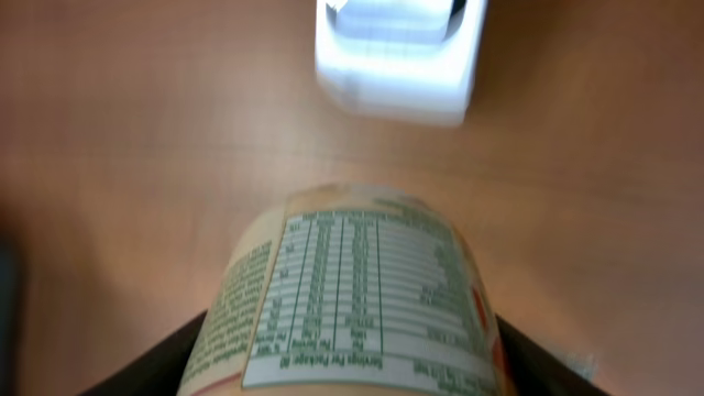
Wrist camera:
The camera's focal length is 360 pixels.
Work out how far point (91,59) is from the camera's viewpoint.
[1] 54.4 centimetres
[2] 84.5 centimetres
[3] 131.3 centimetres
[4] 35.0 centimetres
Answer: [4] 35.0 centimetres
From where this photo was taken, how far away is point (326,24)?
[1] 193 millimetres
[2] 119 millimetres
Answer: [1] 193 millimetres
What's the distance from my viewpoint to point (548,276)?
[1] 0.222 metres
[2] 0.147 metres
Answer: [1] 0.222 metres
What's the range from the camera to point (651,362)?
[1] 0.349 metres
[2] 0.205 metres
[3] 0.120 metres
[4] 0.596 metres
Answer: [2] 0.205 metres
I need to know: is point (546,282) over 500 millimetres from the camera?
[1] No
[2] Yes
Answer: [1] No
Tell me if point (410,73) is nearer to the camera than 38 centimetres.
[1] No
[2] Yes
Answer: [2] Yes
